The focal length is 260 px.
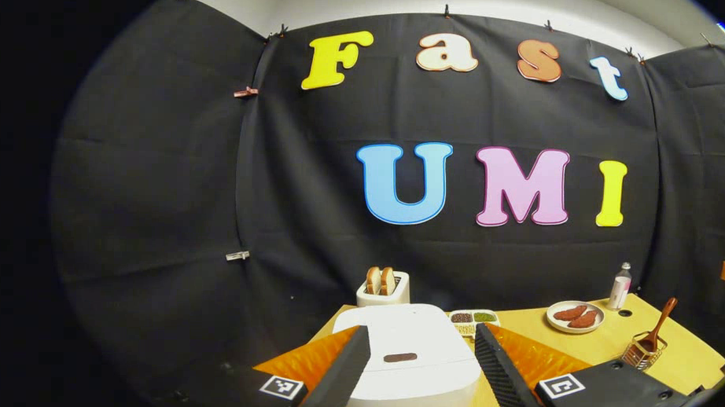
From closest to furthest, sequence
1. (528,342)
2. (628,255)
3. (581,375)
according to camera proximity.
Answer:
(581,375)
(528,342)
(628,255)

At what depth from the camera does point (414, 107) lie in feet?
2.711

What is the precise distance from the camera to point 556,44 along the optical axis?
62.6 centimetres

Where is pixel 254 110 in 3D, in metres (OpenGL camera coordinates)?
(-0.486, 0.447, -0.950)

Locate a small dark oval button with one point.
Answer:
(399, 357)

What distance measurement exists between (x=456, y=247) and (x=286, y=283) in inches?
26.78

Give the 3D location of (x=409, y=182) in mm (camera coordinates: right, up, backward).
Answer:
(156, 81, -836)

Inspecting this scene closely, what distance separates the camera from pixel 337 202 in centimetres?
91.4

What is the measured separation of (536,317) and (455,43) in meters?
1.199

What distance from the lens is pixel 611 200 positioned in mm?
611

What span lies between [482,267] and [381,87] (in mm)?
832

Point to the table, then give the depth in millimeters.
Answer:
(605,341), 335 millimeters

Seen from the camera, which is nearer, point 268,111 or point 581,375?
point 581,375

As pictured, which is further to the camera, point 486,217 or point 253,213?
point 253,213

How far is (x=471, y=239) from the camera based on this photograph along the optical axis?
2.580 feet

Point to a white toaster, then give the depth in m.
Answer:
[383,289], 0.646 m

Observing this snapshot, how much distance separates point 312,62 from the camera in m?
0.908

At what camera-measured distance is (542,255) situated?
70.5cm

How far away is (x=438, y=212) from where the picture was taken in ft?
2.671

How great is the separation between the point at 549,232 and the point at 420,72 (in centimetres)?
82.9
